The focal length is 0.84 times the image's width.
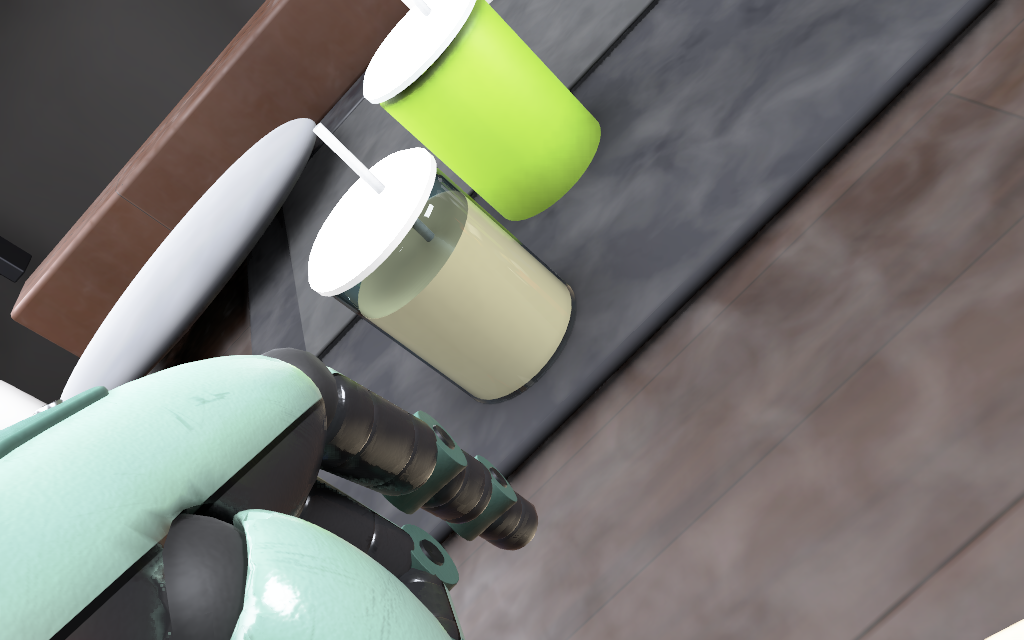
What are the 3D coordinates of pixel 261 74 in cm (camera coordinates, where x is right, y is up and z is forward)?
(-34.4, 33.7, 119.3)

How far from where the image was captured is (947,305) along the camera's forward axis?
366 mm

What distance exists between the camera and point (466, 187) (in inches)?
28.32

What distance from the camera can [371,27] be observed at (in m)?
1.21

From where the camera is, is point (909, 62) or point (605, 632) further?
point (909, 62)

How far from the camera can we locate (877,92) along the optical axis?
45.0 cm

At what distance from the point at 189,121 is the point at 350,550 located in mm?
1228

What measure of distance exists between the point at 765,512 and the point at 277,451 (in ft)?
1.03

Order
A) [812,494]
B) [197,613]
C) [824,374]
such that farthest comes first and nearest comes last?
1. [824,374]
2. [812,494]
3. [197,613]

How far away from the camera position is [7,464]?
71mm

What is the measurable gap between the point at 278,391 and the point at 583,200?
50.2cm

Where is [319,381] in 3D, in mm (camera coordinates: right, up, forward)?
(-27, -9, 121)

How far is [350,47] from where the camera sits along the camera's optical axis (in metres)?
1.21

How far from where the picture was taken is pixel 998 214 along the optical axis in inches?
14.72

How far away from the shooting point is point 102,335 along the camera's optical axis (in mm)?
1046

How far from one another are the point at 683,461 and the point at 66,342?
45.02 inches

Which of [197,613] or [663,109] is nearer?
[197,613]

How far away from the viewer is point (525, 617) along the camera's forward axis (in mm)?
432

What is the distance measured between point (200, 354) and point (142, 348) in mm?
101

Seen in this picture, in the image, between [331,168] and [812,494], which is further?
[331,168]

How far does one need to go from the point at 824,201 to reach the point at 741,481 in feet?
0.53

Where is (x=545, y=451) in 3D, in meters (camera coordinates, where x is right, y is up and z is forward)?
(0.019, -0.075, 0.493)

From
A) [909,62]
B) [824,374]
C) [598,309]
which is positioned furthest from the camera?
[598,309]
